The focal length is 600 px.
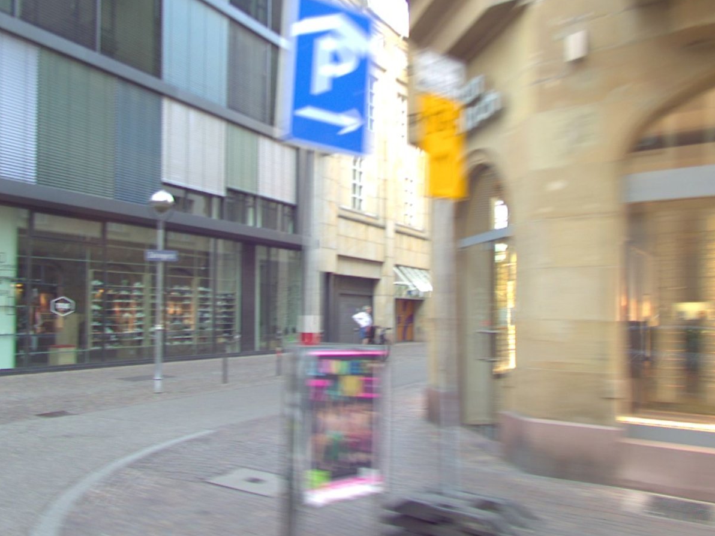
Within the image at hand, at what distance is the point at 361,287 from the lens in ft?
91.1

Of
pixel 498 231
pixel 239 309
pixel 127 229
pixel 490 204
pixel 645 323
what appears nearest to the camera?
pixel 645 323

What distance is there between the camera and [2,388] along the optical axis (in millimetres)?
11078

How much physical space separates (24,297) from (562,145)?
41.6ft

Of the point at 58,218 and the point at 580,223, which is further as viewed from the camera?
the point at 58,218

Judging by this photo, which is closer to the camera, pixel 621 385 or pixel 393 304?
pixel 621 385

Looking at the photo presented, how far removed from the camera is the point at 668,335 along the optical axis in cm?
552

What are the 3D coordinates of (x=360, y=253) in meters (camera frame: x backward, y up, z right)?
(-26.68, 0.60, 0.09)

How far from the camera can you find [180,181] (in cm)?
1721

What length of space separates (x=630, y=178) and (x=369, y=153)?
112 inches

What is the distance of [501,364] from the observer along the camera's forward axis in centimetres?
770

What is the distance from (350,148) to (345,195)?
2271cm

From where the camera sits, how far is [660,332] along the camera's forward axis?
544 centimetres

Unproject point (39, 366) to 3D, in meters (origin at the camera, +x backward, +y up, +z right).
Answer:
(-15.07, -2.52, -8.41)

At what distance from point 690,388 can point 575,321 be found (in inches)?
45.8

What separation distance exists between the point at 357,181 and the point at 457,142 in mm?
23445

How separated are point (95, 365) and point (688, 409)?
43.3 feet

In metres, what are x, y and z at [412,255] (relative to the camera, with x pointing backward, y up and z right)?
(-31.35, 0.59, 2.76)

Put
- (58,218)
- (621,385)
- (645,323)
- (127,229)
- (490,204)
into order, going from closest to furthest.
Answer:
(621,385), (645,323), (490,204), (58,218), (127,229)

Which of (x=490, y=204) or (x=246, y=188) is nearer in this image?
(x=490, y=204)

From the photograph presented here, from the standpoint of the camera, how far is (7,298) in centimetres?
1305

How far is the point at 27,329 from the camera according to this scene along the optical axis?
15.1 metres

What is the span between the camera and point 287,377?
566 inches
